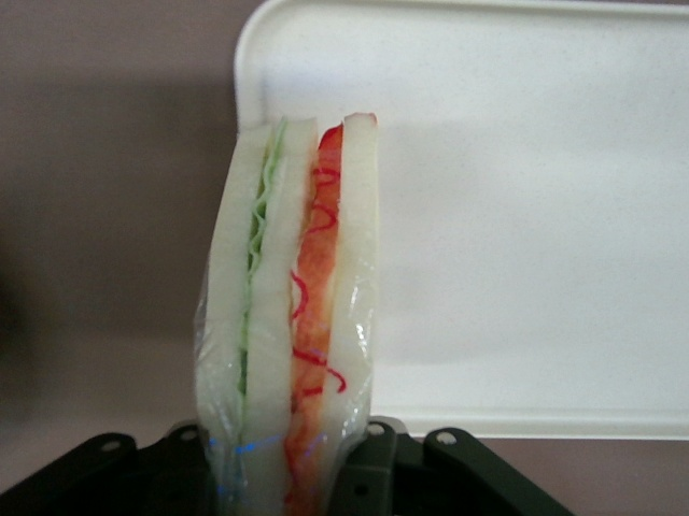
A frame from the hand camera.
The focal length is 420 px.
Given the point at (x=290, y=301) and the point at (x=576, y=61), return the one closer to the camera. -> the point at (x=290, y=301)
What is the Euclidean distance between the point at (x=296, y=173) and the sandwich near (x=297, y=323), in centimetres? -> 5.3 cm
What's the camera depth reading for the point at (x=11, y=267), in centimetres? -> 24.5 cm
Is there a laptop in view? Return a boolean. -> false
